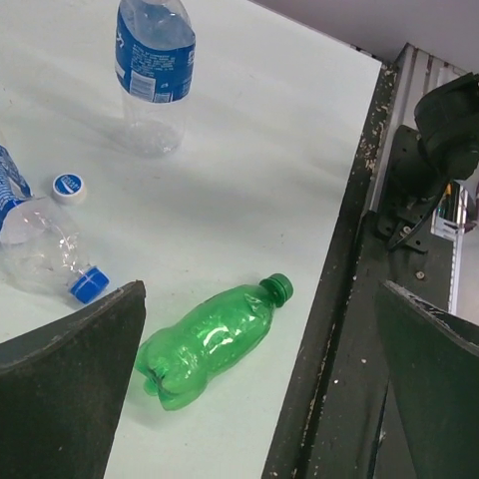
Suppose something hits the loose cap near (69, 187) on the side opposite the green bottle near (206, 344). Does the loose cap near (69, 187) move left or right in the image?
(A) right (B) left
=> A
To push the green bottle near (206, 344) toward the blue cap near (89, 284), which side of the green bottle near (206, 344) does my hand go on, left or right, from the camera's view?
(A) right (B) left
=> A
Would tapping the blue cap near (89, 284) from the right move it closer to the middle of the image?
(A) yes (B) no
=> B
